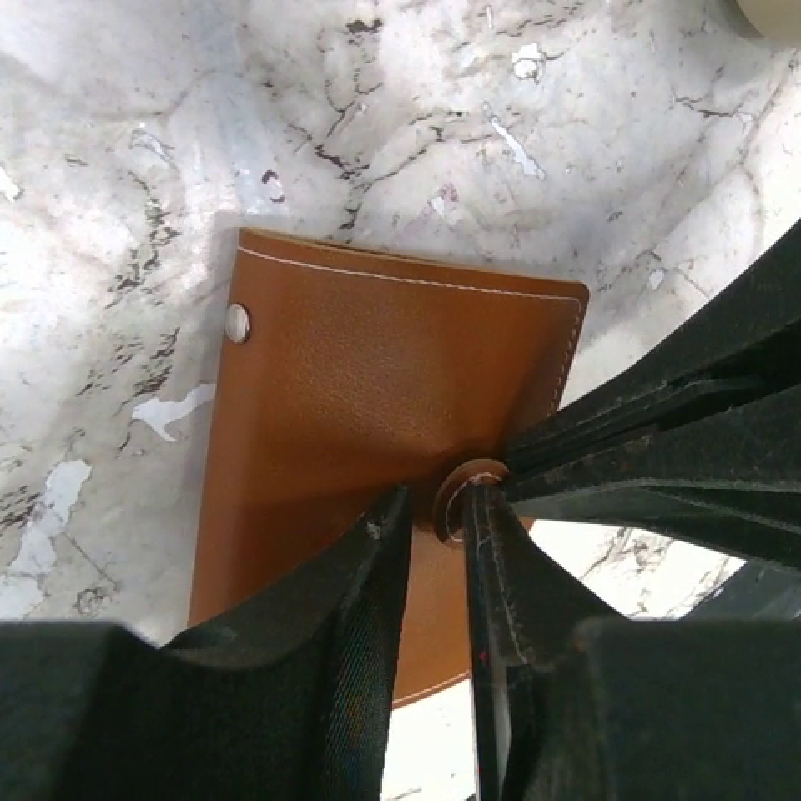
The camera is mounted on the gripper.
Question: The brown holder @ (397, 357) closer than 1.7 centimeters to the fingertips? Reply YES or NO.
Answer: NO

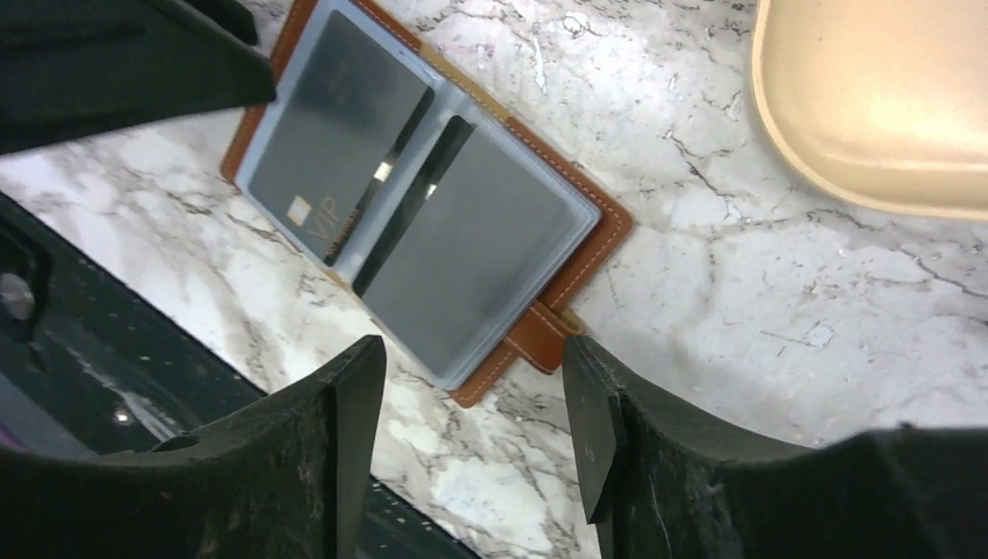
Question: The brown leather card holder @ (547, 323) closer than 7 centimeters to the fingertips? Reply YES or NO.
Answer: YES

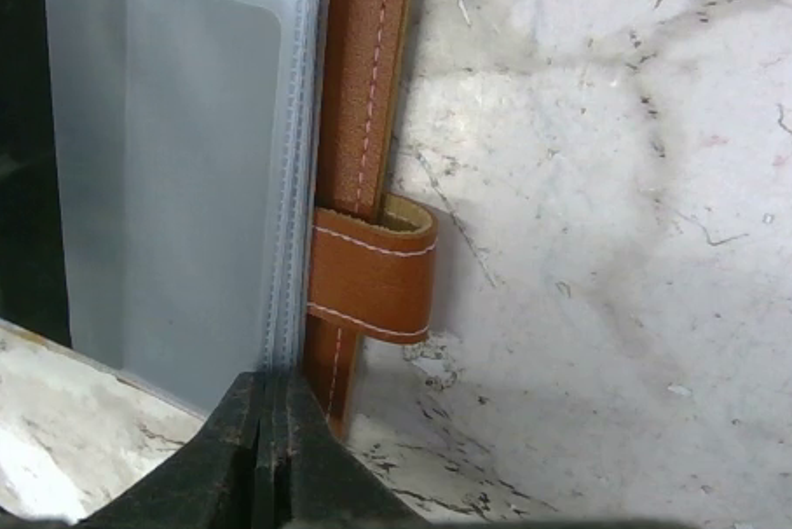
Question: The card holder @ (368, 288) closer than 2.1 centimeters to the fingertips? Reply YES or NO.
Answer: NO

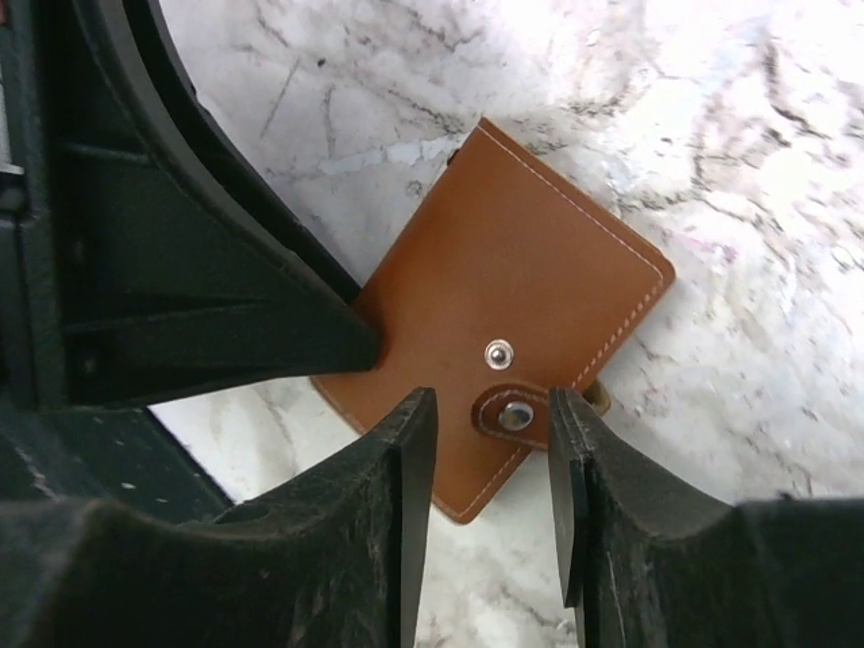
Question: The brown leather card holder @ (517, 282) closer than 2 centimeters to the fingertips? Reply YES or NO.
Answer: NO

